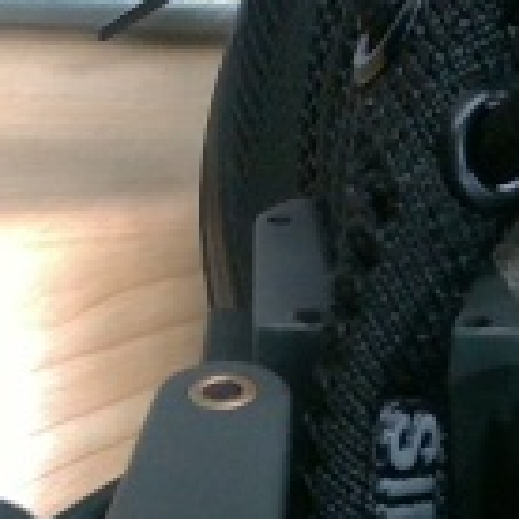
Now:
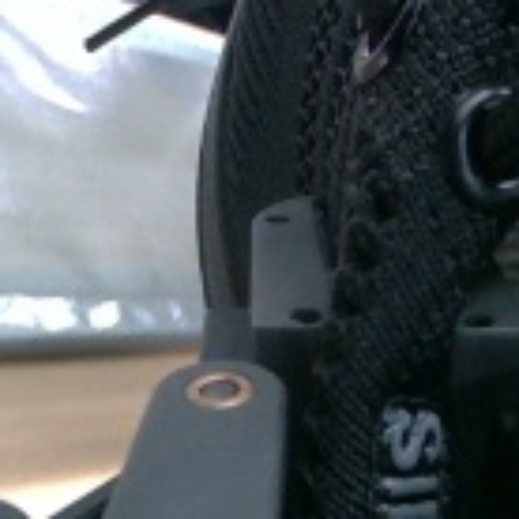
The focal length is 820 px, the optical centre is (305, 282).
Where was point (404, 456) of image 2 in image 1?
moved
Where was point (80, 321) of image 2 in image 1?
hidden
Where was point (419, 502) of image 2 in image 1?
moved
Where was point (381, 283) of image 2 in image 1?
moved
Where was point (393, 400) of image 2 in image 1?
moved
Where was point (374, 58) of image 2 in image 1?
moved
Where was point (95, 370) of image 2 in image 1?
hidden
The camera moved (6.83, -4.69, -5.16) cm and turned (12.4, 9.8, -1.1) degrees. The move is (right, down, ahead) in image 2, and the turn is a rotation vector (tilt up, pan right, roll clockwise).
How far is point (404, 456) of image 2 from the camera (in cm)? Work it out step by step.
Match in image 1: it moved, so can't triangulate
Depth by eye ~ 7.8 cm
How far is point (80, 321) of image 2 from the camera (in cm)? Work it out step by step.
Match in image 1: hidden, so can't triangulate
Depth by eye ~ 34.3 cm
